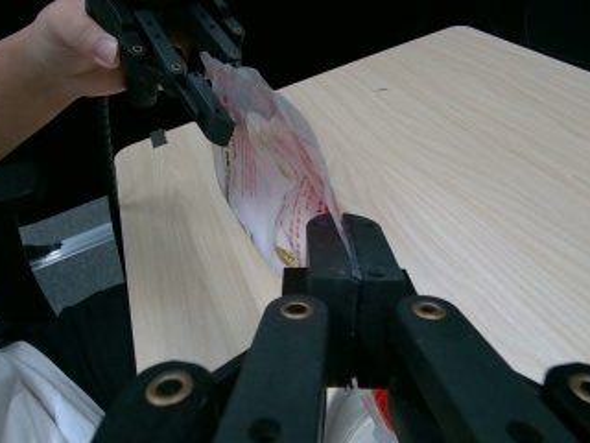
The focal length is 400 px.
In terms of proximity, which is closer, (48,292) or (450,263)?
(450,263)

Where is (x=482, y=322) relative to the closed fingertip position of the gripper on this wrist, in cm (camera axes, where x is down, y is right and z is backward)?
(6.7, 12.6, -17.7)

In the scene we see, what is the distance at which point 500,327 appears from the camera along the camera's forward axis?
28.4 cm

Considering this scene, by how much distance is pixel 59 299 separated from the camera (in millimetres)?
1241

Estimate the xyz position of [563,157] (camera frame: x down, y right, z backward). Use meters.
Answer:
(-0.064, 0.269, -0.391)

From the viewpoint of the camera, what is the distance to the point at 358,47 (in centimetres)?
127.9

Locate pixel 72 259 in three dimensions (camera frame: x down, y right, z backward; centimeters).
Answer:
(12.7, -74.2, -135.4)

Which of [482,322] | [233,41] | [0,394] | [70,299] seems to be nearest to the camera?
[233,41]

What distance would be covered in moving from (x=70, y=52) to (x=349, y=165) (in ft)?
0.917

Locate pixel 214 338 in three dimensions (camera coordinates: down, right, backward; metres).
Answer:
(0.095, -0.065, -0.327)

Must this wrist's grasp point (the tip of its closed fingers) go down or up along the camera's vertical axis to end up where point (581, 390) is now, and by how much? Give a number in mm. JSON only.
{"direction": "down", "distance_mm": 17}

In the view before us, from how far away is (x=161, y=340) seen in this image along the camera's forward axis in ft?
1.102

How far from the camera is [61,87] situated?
0.332 m

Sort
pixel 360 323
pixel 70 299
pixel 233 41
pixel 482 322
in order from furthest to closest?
1. pixel 70 299
2. pixel 482 322
3. pixel 233 41
4. pixel 360 323

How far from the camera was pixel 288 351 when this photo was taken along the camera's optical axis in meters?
0.061

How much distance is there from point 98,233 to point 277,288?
4.084ft

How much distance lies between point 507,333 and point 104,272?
1258 mm

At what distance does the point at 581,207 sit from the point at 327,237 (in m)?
0.346

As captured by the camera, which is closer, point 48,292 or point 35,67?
point 35,67

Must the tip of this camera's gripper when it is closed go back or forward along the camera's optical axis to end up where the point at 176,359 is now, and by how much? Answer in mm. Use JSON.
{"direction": "forward", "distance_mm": 211}

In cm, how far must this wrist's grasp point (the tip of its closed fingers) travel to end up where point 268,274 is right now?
25.7

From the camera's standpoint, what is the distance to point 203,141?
21.57 inches

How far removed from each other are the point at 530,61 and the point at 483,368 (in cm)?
60.6

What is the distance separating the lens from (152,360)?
325 mm

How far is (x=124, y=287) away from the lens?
0.513 meters

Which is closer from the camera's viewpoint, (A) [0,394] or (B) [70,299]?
(A) [0,394]

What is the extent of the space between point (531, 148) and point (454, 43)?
0.285 meters
